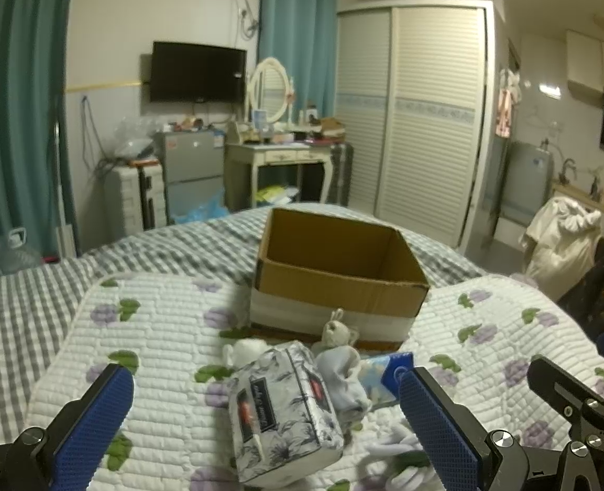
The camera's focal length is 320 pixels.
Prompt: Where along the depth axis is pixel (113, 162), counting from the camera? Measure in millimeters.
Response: 1630 millimeters

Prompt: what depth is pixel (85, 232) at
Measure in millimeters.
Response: 1764 millimeters

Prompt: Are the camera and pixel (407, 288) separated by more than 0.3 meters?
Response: yep

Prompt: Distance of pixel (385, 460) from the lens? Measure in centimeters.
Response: 24.0 centimeters

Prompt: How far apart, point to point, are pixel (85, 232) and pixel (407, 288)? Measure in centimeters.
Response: 206.8 centimeters

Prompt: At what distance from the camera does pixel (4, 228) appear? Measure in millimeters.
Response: 1355 millimeters

